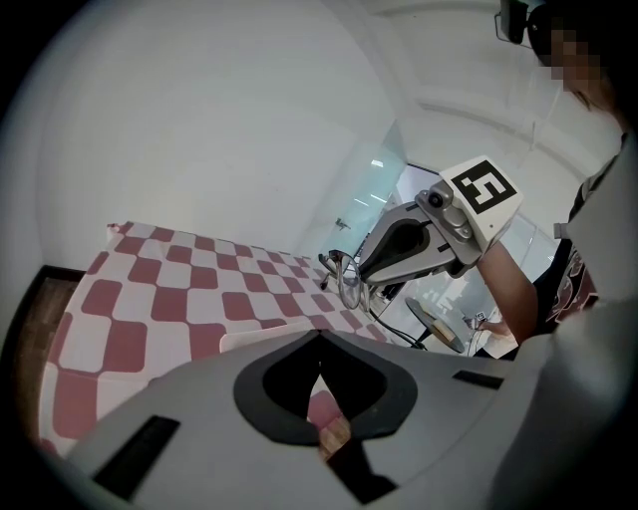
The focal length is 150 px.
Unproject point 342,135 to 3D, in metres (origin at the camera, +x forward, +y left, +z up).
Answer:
(1.135, -0.206, 1.079)

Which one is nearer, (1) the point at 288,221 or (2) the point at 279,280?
(2) the point at 279,280

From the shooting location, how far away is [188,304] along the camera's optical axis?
0.230m

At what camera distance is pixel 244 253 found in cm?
51.5

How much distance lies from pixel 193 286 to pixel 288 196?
1089mm

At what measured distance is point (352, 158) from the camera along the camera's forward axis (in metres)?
1.337

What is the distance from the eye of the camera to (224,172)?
0.809 metres

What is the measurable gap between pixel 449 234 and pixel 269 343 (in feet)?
0.648

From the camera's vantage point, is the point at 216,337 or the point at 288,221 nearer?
the point at 216,337

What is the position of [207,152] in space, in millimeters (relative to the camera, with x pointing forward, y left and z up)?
(673, 668, 618)

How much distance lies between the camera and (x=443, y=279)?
5.427ft

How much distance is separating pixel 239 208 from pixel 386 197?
6.405 ft

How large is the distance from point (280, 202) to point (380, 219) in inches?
45.38

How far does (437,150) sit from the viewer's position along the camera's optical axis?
1.597m

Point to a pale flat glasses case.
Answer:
[260,339]

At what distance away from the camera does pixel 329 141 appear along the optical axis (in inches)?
43.76

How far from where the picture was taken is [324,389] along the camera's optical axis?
0.222 metres

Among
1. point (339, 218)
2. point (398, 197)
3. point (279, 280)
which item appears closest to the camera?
point (279, 280)
